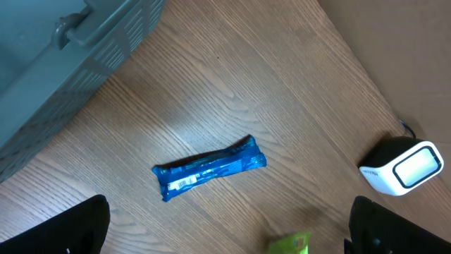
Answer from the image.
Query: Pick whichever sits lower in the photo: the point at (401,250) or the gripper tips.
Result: the point at (401,250)
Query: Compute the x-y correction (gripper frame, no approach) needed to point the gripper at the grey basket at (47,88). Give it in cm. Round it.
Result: 12 cm left, 3 cm up
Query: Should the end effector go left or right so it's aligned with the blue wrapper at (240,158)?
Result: right
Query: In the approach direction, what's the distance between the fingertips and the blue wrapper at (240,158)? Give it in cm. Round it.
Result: ~27 cm
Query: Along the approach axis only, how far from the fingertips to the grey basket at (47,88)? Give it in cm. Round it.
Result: ~8 cm
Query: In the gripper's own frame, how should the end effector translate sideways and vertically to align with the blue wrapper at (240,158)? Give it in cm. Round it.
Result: 2 cm right, 15 cm down
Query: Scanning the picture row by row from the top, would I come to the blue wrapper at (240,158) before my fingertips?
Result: yes
